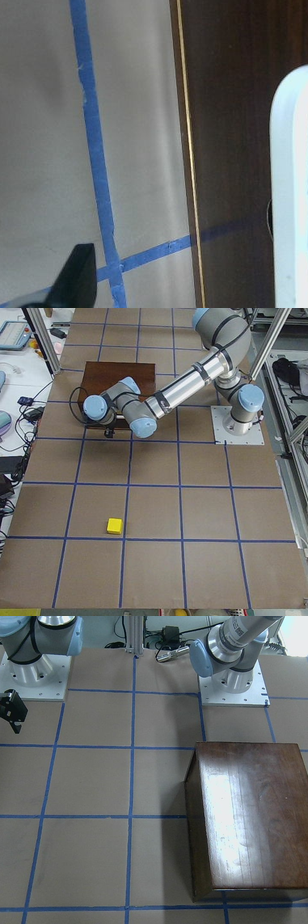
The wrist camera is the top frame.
- fingertips → the drawer at (x=242, y=82): 91 mm
- the pale bent handle at (x=293, y=187) fingertip range: 56 mm
